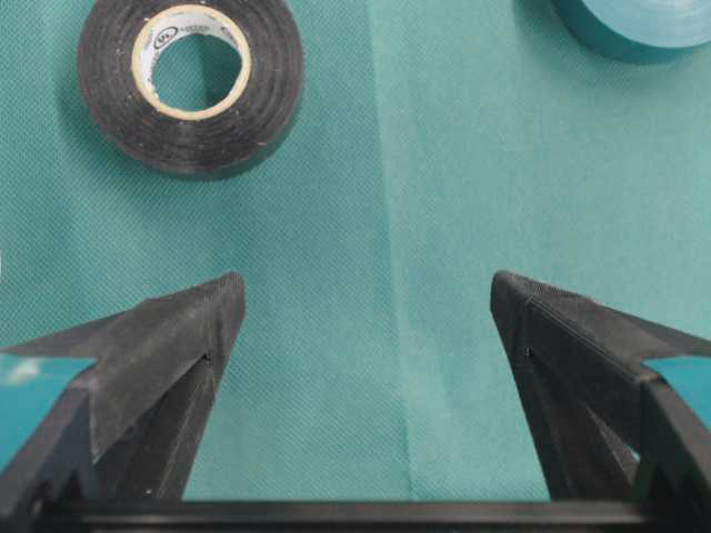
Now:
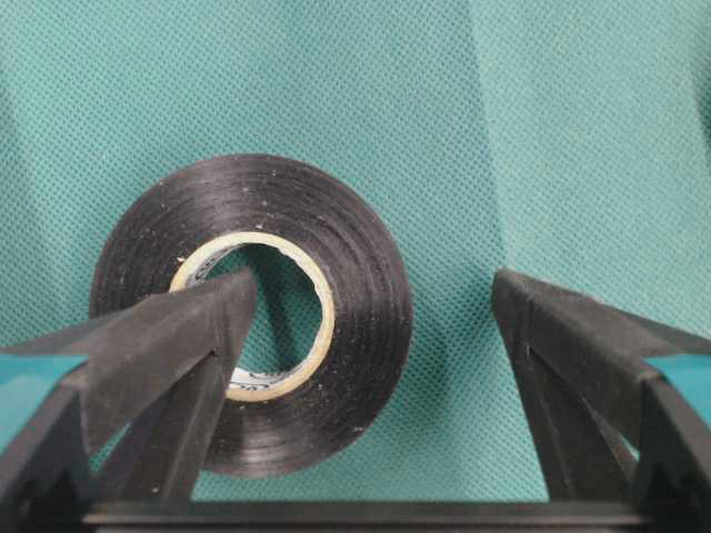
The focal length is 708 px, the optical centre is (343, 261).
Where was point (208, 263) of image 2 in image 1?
[165, 36]
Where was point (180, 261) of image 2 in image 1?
[144, 20]
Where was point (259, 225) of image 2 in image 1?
[203, 1]
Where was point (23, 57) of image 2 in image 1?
out of view
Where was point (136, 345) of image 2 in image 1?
on the gripper
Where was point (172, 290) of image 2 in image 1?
[139, 39]
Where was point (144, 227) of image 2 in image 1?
out of view
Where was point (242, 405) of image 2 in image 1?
[181, 122]
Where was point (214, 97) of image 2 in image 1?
out of view
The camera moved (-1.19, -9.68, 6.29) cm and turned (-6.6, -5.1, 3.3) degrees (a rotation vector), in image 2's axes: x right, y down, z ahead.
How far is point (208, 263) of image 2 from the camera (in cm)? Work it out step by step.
Match in image 1: (165, 36)
Lens distortion: small
Corrected for the turn = (165, 36) rotated by (6.6, 5.1, -3.3) degrees = (209, -43)
Disparity in y = -43 - 263 = -306 px
Pixels from centre = -43 - 261 = -304 px
Depth = (focal length · move down - pixels from centre · move ahead) / disparity = (708 · (-9.68) - (-304) · 6.29) / (-306) = (-6853.44 - (-1912.16)) / (-306) = -4941.28 / (-306) = 16.1 cm
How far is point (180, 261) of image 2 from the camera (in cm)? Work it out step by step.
Match in image 1: (144, 20)
Lens distortion: small
Corrected for the turn = (144, 20) rotated by (6.6, 5.1, -3.3) degrees = (187, -58)
Disparity in y = -58 - 261 = -319 px
Pixels from centre = -58 - 261 = -319 px
Depth = (focal length · move down - pixels from centre · move ahead) / disparity = (708 · (-9.68) - (-319) · 6.29) / (-319) = (-6853.44 - (-2006.51)) / (-319) = -4846.93 / (-319) = 15.2 cm
